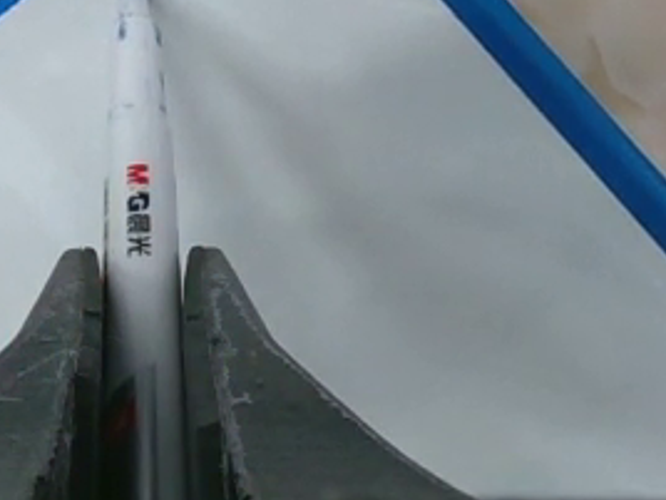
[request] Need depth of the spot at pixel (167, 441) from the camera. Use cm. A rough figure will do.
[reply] around 11 centimeters
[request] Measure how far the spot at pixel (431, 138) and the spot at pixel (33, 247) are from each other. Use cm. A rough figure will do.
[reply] around 10 centimeters
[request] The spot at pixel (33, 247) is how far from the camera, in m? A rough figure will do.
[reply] around 0.23 meters
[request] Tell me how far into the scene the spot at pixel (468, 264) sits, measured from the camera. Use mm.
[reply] around 172 millimeters
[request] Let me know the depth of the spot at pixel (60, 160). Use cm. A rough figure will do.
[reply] around 21 centimeters
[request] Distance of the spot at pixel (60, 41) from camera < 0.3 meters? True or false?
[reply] true
